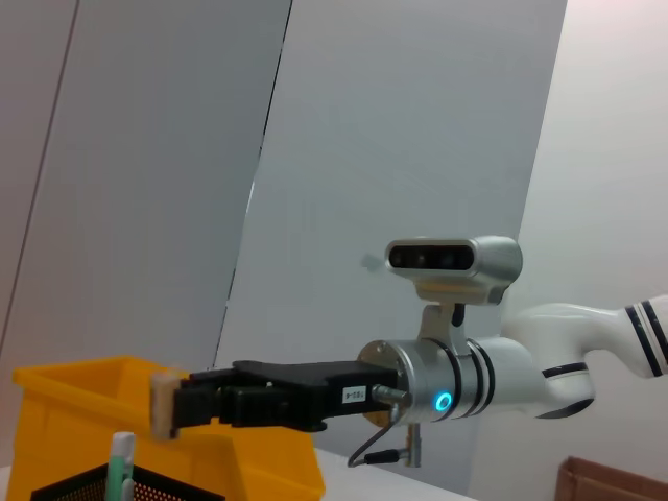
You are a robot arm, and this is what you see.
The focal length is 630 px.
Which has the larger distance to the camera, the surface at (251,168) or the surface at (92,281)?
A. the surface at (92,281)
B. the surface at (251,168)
B.

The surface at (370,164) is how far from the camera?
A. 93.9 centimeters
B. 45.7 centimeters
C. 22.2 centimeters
A.

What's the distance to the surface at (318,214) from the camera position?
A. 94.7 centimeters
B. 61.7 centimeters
A.

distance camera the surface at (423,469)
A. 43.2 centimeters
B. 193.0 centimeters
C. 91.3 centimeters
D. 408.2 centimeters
C.

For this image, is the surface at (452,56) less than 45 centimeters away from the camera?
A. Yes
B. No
B.

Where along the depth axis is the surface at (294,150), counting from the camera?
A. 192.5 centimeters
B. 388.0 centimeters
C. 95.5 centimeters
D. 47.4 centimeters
C.

